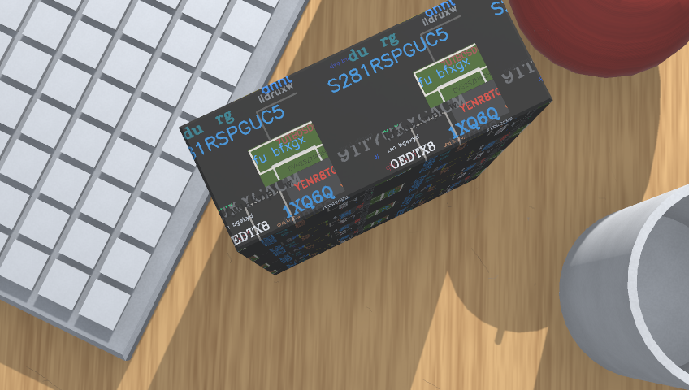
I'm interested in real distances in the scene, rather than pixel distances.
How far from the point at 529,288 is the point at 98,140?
0.638ft

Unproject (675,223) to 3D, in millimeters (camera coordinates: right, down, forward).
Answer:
(143, 12, 464)

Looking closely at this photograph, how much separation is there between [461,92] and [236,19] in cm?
18.5

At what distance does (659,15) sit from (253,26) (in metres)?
0.167

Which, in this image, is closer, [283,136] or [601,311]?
[283,136]

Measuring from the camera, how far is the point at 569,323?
455 mm

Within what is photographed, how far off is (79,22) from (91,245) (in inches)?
3.77

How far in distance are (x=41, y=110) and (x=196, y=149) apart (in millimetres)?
183

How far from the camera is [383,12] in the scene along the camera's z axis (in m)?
0.478

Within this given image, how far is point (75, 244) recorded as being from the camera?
0.449m

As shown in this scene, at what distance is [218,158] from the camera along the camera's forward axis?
0.296m

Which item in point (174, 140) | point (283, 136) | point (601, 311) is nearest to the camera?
point (283, 136)

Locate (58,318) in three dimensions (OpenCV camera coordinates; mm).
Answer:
(-119, 51, 448)

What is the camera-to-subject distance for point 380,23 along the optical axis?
18.79 inches

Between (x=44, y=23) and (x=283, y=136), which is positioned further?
(x=44, y=23)

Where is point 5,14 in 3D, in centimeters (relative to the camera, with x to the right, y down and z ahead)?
(-14.5, -7.7, 46.0)

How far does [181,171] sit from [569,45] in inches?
6.58

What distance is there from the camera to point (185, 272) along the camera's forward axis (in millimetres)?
465

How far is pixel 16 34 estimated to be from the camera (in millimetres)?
462

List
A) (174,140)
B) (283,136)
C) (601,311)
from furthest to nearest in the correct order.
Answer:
(174,140)
(601,311)
(283,136)

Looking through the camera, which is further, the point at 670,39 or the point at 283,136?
the point at 670,39

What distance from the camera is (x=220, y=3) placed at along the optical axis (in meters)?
0.461

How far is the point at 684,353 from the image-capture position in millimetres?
458
